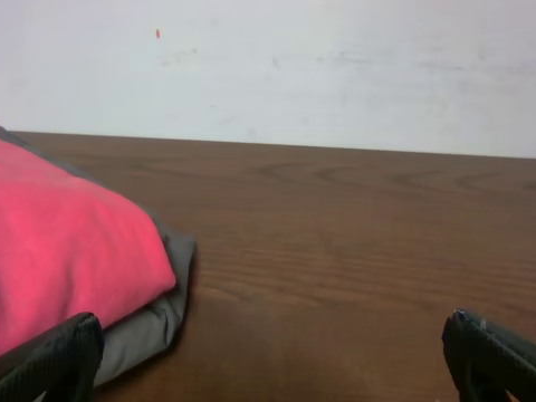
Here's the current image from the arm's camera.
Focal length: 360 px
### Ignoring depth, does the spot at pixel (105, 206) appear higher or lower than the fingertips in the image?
In the image, the spot at pixel (105, 206) appears higher than the fingertips.

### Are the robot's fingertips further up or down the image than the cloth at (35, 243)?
The robot's fingertips are further down in the image.

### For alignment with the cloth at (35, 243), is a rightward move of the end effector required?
No.

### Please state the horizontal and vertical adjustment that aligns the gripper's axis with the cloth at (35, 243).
The alignment correction needed for the cloth at (35, 243) in the tool frame is 12.7 centimeters to the left and 3.2 centimeters down.

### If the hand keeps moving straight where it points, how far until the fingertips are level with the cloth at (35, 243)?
Depth-wise, along the approach, the cloth at (35, 243) lies in front of the fingers by 9.1 centimeters.

